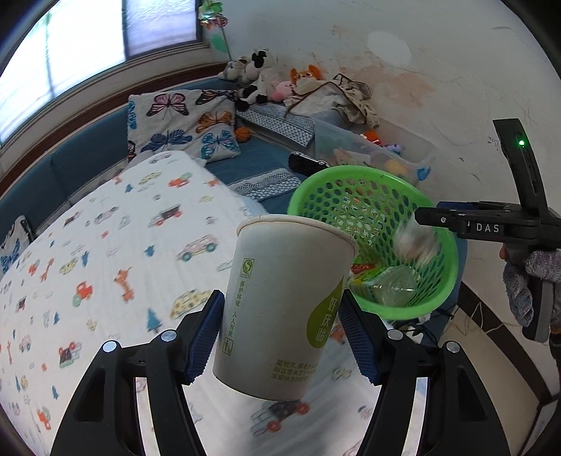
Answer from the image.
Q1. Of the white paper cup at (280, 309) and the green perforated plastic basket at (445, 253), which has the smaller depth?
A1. The white paper cup is nearer.

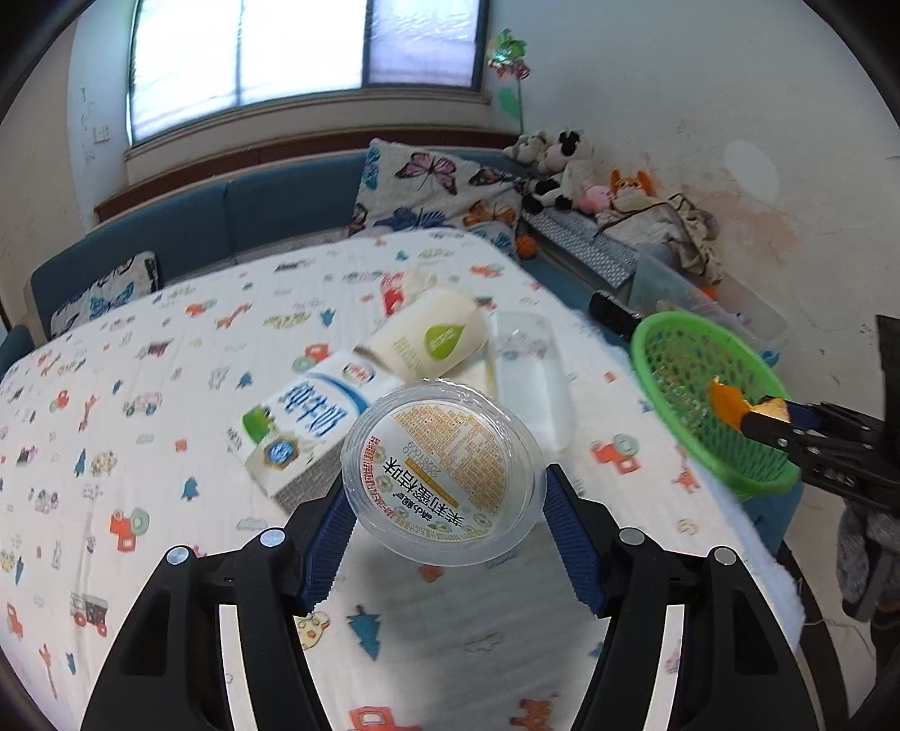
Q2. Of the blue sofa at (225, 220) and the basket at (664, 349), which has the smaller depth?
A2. The basket is nearer.

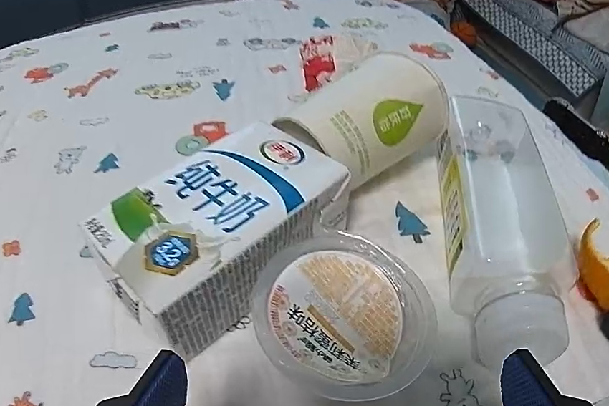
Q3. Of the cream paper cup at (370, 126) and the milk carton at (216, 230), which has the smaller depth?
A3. The milk carton is nearer.

